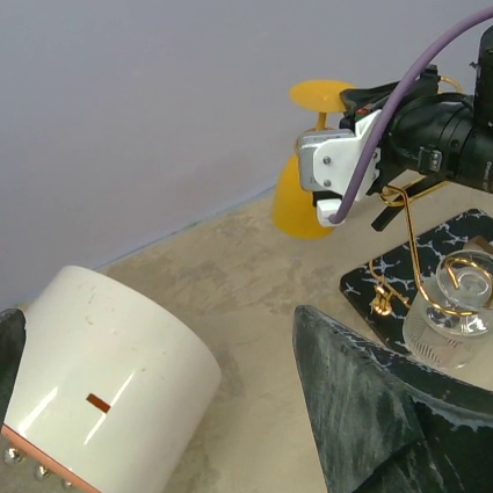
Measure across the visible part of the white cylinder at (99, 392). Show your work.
Actual size ~ 16.9 cm
Edge pixels: (57, 472), (149, 299)
Size in pixels = sqrt((149 - 57)**2 + (472 - 299)**2) = 196 px
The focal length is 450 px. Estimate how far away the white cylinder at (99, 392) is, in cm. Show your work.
Depth = focal length * actual size / size in pixels = 450 * 16.9 / 196 = 38.8 cm
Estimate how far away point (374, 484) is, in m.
0.089
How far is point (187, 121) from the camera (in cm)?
66.4
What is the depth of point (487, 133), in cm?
30.8
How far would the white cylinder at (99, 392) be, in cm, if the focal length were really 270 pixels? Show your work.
Depth = focal length * actual size / size in pixels = 270 * 16.9 / 196 = 23.3 cm
